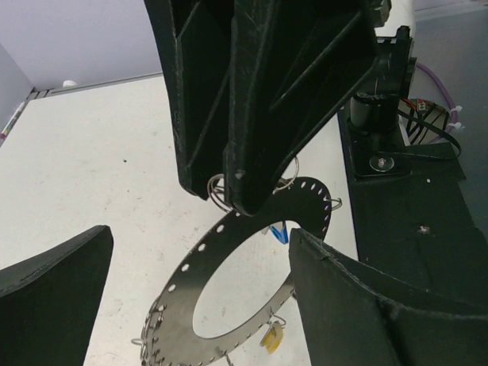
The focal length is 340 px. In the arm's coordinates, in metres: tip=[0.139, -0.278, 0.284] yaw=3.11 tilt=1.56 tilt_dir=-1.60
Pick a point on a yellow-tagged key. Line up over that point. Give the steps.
Yellow-tagged key: pixel (270, 337)
Where the gripper would land: (204, 243)
Gap right in the image ≈ 0.000 m
Gap up in the image ≈ 0.027 m (measured parallel to the ground, though from here the point appears below the landing spot)
Image right, in the arm's axes = (cos(yaw), sin(yaw)) = (cos(3.11), sin(3.11)) = (-1.000, 0.032)
Image up, in the arm's axes = (-sin(yaw), cos(yaw)) = (-0.032, -1.000)
Move = gap right * image right + gap up * image up = 0.000 * (-1.000, 0.032) + 0.027 * (-0.032, -1.000) = (-0.001, -0.027) m
Target = tip + move = (0.139, -0.278) + (-0.001, -0.027) = (0.138, -0.305) m
Length of the move = sqrt((-0.001)^2 + (-0.027)^2) = 0.027 m
Lined up already (within 0.02 m)? 0.027 >= 0.02, so no
